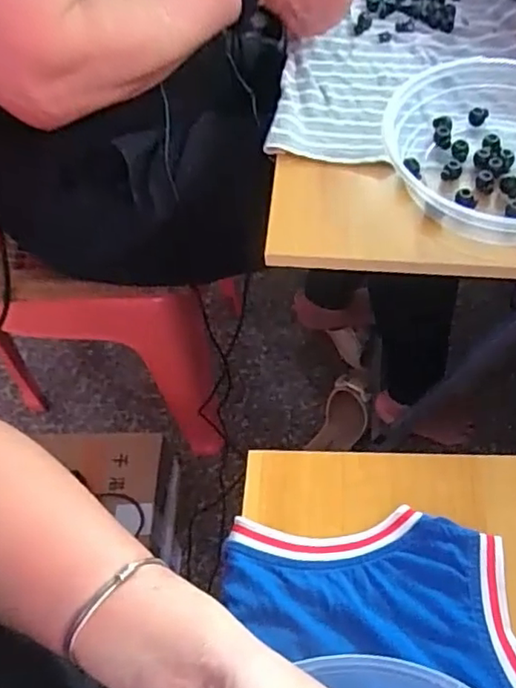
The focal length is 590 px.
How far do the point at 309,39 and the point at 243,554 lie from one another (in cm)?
55.8

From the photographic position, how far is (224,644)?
0.242 m

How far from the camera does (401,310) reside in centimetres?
106.7

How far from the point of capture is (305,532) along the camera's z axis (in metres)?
0.372

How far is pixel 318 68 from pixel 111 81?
222 millimetres

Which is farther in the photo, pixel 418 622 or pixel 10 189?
pixel 10 189

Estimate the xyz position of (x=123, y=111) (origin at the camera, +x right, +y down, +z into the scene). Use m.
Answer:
(-0.114, -0.204, 0.647)

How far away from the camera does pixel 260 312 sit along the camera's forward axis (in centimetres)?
125.5

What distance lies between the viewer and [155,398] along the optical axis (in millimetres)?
1110

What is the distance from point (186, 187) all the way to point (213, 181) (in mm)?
28

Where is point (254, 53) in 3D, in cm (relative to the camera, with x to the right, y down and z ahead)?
(1.0, -33.7, 82.4)

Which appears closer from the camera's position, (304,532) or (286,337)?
(304,532)

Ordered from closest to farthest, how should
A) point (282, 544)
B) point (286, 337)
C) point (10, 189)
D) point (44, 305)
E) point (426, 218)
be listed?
point (282, 544) → point (426, 218) → point (10, 189) → point (44, 305) → point (286, 337)

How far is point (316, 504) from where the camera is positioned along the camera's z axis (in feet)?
1.258

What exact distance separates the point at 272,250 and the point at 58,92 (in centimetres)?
20.7

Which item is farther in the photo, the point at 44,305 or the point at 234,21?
the point at 44,305

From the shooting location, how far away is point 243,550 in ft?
1.201

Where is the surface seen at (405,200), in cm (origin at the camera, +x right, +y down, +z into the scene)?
(13.5, -12.1, 54.4)

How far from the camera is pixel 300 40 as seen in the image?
70.3 centimetres

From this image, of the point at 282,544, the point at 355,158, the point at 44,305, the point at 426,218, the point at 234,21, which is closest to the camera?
the point at 282,544

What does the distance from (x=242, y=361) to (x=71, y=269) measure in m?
0.411

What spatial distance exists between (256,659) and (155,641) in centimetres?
4.5

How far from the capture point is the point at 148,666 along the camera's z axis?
245 millimetres
